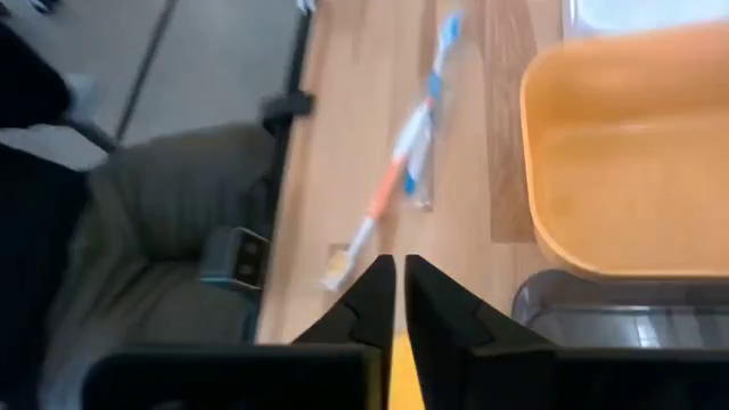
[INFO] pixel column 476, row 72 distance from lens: 33.2 cm
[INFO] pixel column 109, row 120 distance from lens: 190.6 cm
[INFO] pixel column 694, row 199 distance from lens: 24.2 cm
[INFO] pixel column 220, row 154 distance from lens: 60.7 cm
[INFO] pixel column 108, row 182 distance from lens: 62.8 cm
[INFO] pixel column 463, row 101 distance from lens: 32.5 cm
